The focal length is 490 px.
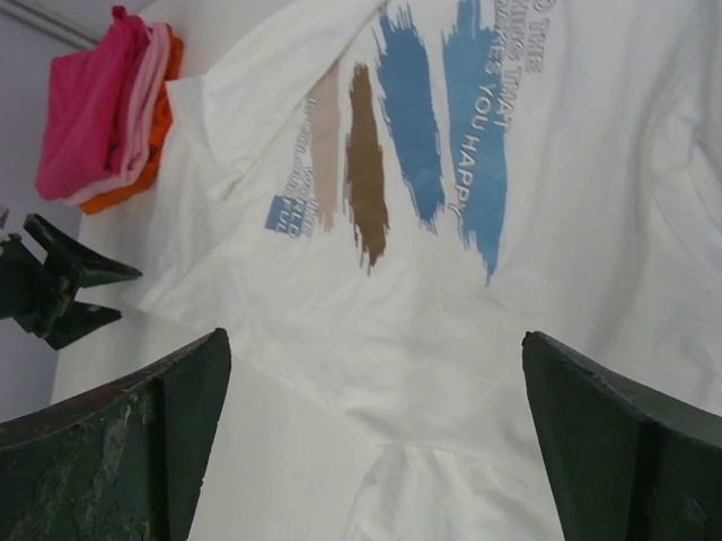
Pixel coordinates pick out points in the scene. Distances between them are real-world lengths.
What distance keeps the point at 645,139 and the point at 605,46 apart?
65mm

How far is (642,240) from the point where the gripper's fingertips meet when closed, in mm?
175

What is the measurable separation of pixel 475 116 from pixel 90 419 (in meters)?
0.30

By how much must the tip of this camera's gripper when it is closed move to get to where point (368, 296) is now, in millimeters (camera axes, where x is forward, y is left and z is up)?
(211, -1, 2)

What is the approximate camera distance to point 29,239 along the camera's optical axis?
745mm

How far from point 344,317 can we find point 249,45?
33.1cm

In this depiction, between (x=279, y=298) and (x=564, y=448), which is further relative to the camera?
(x=279, y=298)

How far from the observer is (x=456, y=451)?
29.2 centimetres

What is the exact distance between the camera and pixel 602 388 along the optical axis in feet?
0.31

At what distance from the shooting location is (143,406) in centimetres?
9.7

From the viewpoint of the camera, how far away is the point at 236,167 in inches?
19.78

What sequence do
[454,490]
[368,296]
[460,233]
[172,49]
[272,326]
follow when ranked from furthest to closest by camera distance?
[172,49] → [272,326] → [368,296] → [460,233] → [454,490]

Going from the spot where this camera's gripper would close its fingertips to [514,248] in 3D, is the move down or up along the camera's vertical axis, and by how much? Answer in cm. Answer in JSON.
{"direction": "up", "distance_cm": 3.5}

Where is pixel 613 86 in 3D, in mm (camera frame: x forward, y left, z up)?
(268, -143, 105)

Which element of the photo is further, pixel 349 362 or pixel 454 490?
pixel 349 362

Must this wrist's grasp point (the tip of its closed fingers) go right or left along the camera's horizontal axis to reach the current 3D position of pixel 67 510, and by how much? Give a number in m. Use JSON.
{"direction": "left", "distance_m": 0.049}

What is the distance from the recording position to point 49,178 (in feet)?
2.18

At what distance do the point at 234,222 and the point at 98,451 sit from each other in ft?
1.38

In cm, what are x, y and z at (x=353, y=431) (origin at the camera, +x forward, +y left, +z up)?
(34.7, 0.5, -11.5)

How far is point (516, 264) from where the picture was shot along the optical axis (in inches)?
11.35

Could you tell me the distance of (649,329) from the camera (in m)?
0.23

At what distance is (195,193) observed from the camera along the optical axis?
0.55m

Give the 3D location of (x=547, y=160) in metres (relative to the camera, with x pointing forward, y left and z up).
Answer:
(0.286, -0.112, 0.066)

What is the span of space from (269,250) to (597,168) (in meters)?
0.28

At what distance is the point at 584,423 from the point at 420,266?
0.776 feet

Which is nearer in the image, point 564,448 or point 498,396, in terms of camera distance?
point 564,448

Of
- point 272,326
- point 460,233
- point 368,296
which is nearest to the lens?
point 460,233
